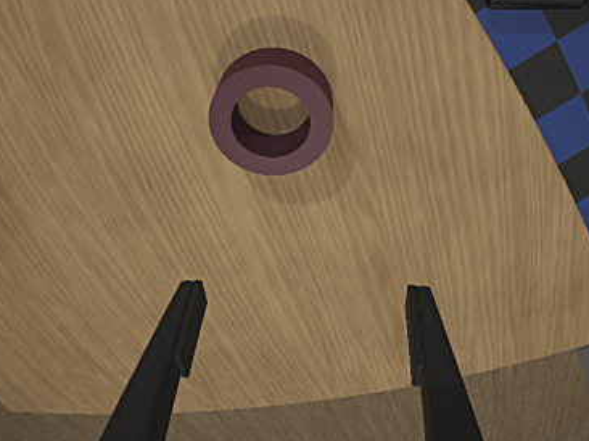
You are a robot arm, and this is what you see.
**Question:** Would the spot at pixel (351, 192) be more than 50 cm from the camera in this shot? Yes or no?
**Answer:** no

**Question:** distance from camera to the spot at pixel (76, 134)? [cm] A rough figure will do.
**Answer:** 23 cm

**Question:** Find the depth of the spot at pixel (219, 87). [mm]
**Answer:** 190 mm

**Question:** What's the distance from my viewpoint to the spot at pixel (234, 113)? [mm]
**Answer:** 207 mm

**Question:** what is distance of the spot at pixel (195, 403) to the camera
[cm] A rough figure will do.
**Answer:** 38 cm

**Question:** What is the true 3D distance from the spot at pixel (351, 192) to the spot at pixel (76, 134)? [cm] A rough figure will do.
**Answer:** 14 cm

